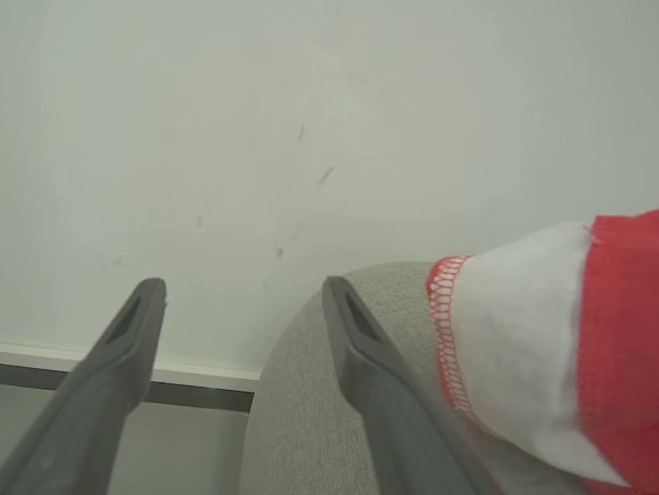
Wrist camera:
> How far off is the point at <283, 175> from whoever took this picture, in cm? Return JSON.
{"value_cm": 38.6}
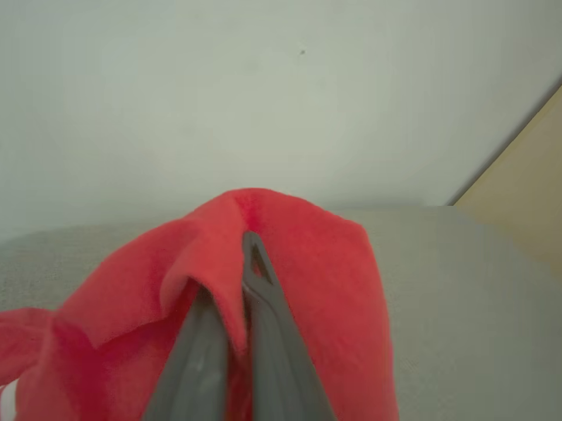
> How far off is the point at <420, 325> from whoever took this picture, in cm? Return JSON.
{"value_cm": 30.8}
